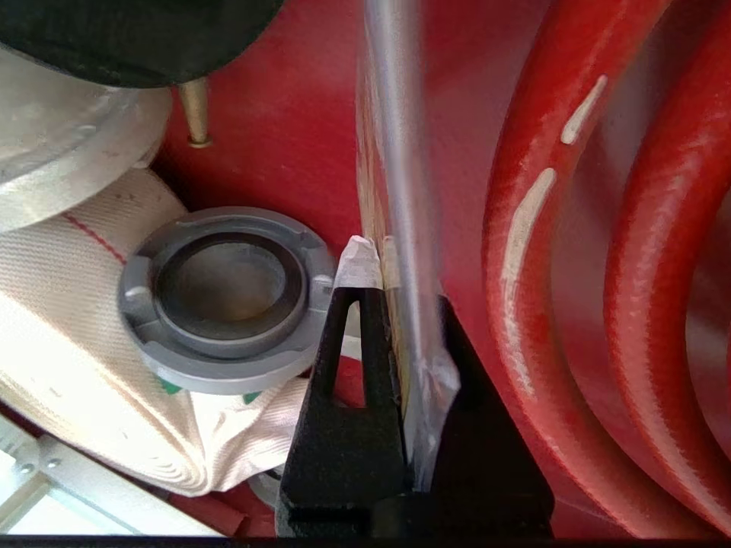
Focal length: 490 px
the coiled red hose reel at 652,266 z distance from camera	12.4 centimetres
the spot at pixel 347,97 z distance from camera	21.5 centimetres
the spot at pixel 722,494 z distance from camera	17.4 centimetres
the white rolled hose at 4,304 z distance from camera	21.0 centimetres
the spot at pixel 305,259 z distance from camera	25.2 centimetres
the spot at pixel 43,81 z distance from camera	14.6 centimetres
